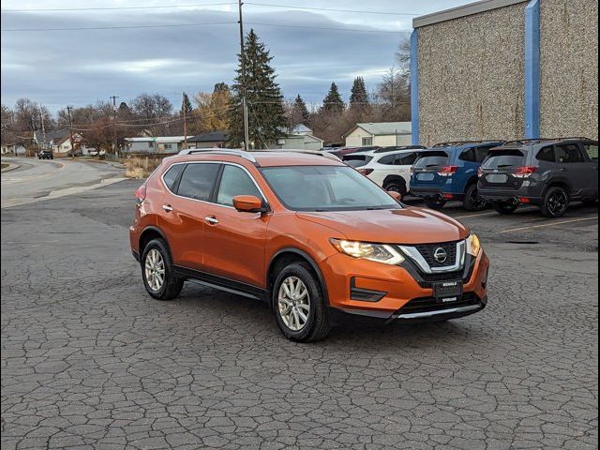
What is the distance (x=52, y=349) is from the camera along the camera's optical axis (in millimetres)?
5582

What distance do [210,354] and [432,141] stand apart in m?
27.3

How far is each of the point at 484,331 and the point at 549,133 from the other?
69.4 ft

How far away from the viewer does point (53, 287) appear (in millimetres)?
8391

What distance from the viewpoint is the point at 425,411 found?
14.0ft

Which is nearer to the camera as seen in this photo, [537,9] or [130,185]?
[537,9]

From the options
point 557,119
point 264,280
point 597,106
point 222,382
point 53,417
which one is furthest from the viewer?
point 557,119

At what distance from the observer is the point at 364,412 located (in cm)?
425

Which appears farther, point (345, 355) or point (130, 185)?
point (130, 185)

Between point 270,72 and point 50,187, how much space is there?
1595 inches

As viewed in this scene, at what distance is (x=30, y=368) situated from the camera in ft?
16.3

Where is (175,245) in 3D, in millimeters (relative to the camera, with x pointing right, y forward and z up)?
(-1332, 7270, -216)

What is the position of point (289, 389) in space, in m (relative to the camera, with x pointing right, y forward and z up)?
(-0.07, 4.69, -1.14)

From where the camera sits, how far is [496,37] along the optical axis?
2752 centimetres

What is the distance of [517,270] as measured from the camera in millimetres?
9328

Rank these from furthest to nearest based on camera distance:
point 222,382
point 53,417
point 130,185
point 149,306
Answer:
point 130,185
point 149,306
point 222,382
point 53,417

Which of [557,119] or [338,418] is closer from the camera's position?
[338,418]

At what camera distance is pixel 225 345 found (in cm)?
581

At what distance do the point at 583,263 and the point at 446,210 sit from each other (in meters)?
8.40

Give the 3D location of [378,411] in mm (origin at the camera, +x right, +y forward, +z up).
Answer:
(493, 4273, -1173)

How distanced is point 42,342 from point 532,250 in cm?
802

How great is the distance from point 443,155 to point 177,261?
36.8ft

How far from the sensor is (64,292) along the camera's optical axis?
26.4 ft
